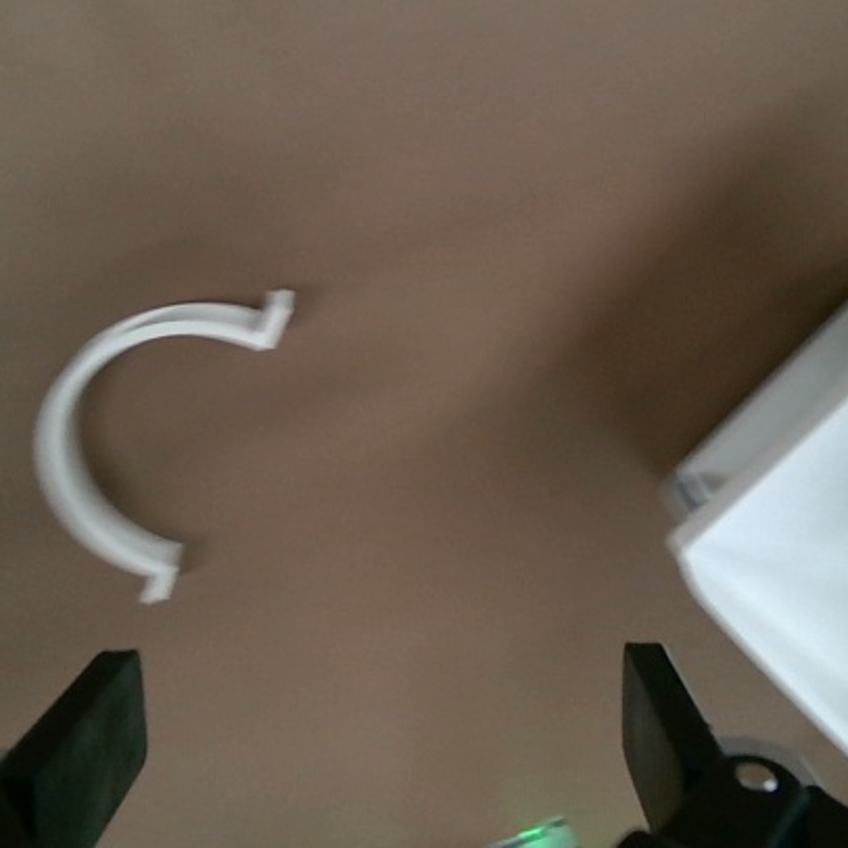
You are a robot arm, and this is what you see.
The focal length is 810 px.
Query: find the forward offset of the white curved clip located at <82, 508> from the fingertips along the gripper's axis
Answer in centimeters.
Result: Around 27.4 cm to go.
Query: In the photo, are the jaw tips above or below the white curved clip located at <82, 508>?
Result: In the photo, the jaw tips are below the white curved clip located at <82, 508>.
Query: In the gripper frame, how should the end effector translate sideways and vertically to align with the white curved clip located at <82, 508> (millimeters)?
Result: The gripper should go 186 mm to the left and 46 mm down.
